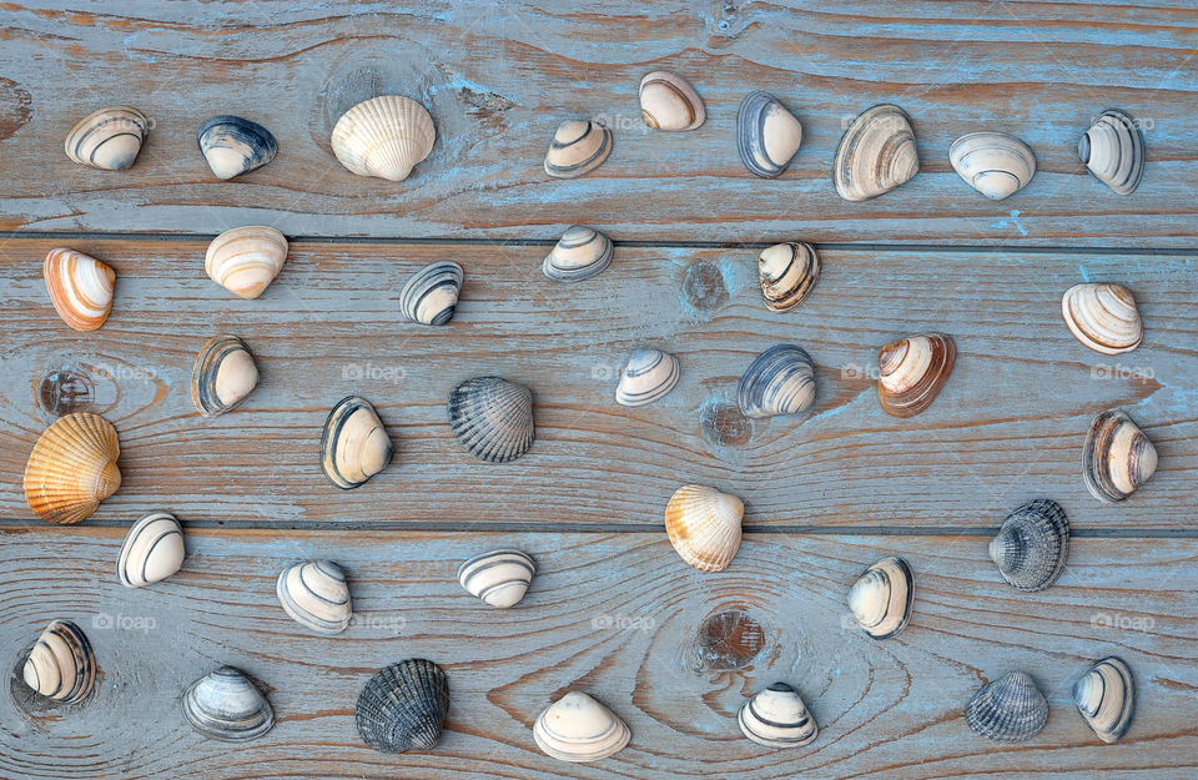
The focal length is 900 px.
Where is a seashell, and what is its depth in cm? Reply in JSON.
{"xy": [73, 468], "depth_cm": 29.8}
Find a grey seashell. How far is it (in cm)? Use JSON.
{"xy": [403, 706], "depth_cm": 30.5}
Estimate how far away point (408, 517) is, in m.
0.314
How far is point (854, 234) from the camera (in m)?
0.311
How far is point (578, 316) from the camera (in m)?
0.310
